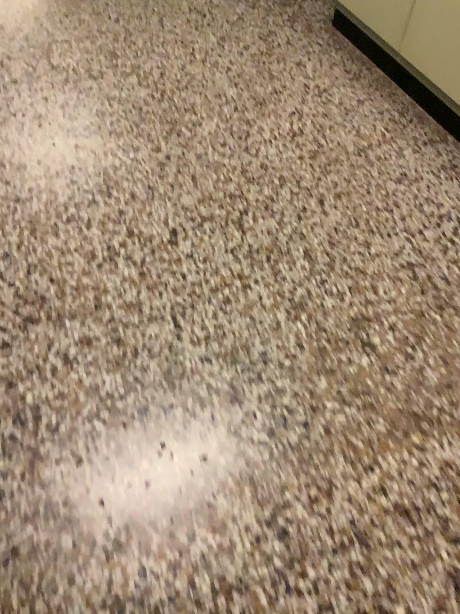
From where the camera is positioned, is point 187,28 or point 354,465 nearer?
point 354,465

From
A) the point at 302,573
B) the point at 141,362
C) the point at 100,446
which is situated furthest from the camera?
the point at 141,362

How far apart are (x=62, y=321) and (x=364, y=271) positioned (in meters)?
0.93

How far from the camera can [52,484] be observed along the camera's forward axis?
1164mm

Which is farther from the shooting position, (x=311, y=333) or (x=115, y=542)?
(x=311, y=333)

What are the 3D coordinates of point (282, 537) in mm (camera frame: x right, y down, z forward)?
(117, 516, 1118)

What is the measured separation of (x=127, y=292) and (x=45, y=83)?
1265mm

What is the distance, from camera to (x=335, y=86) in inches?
93.0

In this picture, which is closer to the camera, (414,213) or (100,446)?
(100,446)

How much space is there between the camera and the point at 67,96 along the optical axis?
7.17ft

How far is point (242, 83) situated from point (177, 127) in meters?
0.46

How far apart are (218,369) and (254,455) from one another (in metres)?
0.26

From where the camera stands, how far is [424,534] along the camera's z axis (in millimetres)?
1148

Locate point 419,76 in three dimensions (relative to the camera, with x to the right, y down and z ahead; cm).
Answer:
(80, -94, 215)

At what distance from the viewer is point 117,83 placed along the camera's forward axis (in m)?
2.27

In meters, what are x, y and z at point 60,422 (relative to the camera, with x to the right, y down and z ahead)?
(-0.42, 0.30, 1.26)

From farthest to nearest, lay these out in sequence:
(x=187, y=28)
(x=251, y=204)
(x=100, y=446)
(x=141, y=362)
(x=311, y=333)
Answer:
(x=187, y=28) > (x=251, y=204) > (x=311, y=333) > (x=141, y=362) > (x=100, y=446)

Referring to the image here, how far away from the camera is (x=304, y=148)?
6.70ft

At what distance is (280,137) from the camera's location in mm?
2088

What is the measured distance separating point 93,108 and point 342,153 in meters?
1.05

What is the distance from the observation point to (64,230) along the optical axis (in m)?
1.67

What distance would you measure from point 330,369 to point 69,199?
1.06 m

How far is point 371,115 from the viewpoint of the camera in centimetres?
223
